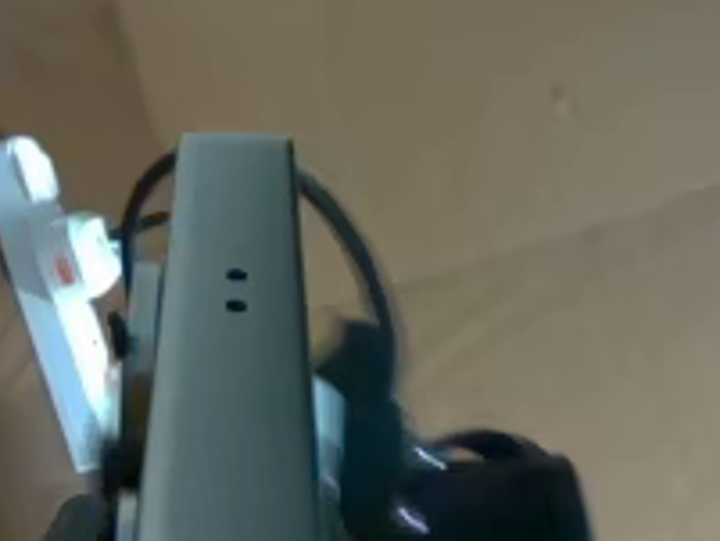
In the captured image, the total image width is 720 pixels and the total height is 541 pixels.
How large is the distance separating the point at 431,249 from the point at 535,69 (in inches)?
7.30

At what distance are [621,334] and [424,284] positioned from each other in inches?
6.89

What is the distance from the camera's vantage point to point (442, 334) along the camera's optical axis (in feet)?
3.574

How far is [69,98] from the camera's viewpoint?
0.911 metres

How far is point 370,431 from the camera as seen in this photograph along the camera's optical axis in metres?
0.333

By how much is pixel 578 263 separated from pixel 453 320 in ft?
0.400

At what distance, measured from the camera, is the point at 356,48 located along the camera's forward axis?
3.528 ft

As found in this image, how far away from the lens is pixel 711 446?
106.1 cm

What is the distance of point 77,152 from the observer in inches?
34.91

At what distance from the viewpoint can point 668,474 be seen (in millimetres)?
1069

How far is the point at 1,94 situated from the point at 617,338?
0.579 metres

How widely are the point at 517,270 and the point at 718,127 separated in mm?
209

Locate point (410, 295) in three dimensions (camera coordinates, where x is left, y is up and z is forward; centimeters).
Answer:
(-4.1, -2.0, 109.1)

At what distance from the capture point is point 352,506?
1.048ft

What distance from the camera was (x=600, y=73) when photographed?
1.040m

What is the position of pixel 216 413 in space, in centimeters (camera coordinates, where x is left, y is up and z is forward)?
(1.1, -1.1, 8.9)

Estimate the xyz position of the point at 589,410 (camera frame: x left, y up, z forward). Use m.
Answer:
(-0.196, -0.119, 1.074)
